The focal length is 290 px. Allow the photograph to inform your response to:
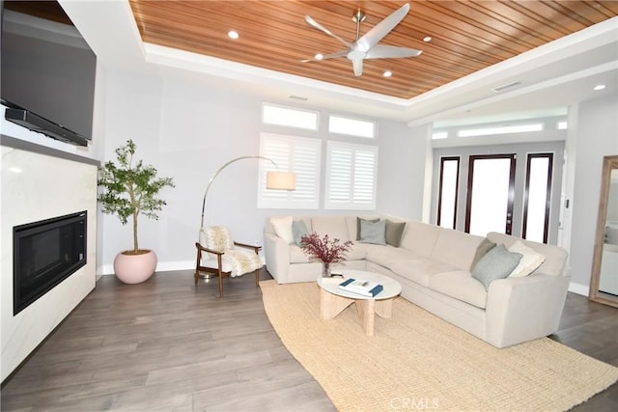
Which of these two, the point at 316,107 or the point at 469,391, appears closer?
the point at 469,391

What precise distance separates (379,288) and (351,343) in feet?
2.04

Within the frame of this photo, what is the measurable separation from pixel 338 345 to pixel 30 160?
2.96 m

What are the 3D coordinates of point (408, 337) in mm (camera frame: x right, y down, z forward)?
(993, 1304, 2873)

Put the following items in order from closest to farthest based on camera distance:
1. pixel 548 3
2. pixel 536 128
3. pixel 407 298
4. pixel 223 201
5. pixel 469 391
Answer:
pixel 469 391
pixel 548 3
pixel 407 298
pixel 223 201
pixel 536 128

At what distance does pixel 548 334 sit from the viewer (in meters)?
3.02

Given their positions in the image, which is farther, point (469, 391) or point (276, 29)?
point (276, 29)

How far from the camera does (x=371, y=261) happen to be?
4.61 metres

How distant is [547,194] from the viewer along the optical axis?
6.52 metres

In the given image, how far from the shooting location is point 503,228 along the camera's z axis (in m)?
7.25

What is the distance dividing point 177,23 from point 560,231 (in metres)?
6.46

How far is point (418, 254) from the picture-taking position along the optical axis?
4492 mm

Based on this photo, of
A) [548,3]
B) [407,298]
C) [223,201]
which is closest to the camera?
[548,3]

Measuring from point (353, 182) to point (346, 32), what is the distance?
128 inches

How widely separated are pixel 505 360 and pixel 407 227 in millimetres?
2695

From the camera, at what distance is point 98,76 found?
4.00 m

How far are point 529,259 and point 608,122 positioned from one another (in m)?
3.16

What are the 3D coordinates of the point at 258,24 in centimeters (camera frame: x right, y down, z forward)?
(-58, -209, 332)

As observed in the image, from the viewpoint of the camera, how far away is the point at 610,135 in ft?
13.9

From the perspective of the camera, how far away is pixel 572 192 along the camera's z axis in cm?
468

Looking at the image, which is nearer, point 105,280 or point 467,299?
point 467,299

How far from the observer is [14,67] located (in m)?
1.96

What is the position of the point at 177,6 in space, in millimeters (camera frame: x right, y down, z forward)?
(-1379, -2092, 3027)
